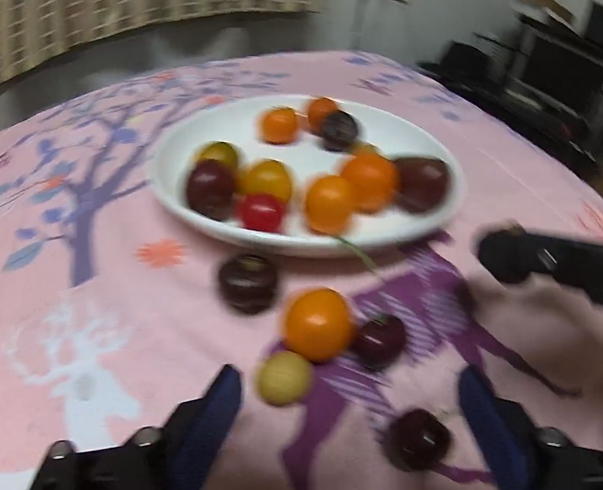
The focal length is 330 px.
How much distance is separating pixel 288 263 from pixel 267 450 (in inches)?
4.42

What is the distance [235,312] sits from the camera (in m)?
0.180

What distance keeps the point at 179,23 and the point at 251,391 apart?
1.077 m

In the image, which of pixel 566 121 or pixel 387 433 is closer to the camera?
pixel 387 433

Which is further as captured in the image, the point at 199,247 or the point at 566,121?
the point at 566,121

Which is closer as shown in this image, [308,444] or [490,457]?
[490,457]

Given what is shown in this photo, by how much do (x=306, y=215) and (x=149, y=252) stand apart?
10.8cm

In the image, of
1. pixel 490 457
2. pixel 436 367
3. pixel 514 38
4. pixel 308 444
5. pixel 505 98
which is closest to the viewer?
pixel 490 457

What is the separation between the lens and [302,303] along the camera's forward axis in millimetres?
154

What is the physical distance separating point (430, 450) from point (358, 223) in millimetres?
158

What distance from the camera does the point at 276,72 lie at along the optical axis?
1.781 feet

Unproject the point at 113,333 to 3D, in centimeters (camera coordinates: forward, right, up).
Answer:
(16.4, -10.9, -4.6)

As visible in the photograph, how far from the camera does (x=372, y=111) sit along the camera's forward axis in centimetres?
34.4

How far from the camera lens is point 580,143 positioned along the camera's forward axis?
0.753 m

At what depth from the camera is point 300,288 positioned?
194 mm

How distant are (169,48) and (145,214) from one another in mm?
914

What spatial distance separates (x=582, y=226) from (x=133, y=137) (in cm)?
50.6

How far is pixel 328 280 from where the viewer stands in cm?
19.9

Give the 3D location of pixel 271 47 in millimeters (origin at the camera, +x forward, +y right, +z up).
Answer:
(995, -122, 673)

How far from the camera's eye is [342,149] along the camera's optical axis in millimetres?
308

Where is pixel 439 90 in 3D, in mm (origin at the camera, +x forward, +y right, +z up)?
(505, 229, 279)

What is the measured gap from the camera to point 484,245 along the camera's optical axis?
139mm

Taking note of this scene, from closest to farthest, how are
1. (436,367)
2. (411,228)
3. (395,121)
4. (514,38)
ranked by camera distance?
(436,367), (411,228), (395,121), (514,38)
